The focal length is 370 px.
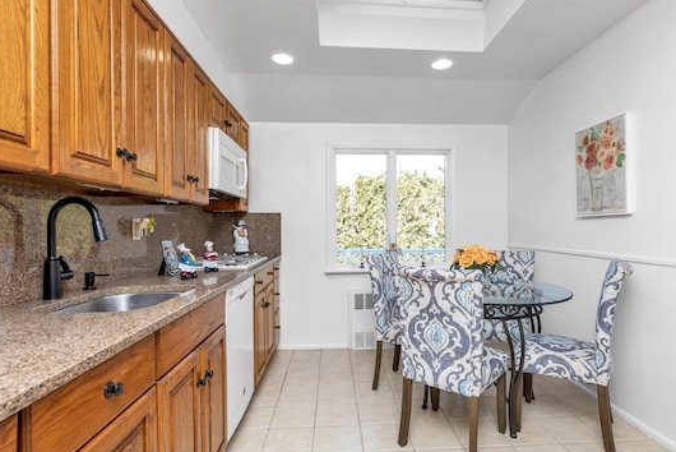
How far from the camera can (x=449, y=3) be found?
2512 mm

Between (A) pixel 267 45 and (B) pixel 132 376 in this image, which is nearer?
(B) pixel 132 376

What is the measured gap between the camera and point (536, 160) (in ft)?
10.2

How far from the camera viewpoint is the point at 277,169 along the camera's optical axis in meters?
3.64

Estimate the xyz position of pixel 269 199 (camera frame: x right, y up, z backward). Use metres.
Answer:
(-0.64, 0.25, -3.64)

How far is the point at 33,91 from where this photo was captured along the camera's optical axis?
103 centimetres

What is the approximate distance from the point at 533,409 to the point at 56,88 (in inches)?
110

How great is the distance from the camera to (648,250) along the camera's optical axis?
1.95m

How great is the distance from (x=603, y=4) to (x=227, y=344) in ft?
8.90

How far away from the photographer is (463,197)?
12.1 ft

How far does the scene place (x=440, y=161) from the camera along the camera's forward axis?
377 cm

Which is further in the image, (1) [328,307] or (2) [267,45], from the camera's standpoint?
(1) [328,307]

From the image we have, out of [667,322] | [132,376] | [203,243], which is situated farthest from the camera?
[203,243]

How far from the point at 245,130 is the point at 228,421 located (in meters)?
2.45

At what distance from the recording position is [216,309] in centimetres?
169

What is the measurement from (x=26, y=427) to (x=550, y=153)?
3292 mm

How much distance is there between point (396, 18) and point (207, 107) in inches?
54.3

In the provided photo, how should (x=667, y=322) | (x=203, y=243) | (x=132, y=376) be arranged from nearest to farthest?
(x=132, y=376)
(x=667, y=322)
(x=203, y=243)

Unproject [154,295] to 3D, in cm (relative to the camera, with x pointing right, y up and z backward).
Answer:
(-80, -31, -168)

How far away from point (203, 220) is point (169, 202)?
3.00 feet

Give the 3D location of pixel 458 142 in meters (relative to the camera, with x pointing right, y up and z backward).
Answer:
(1.22, 0.83, -3.69)

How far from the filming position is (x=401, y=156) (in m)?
3.74
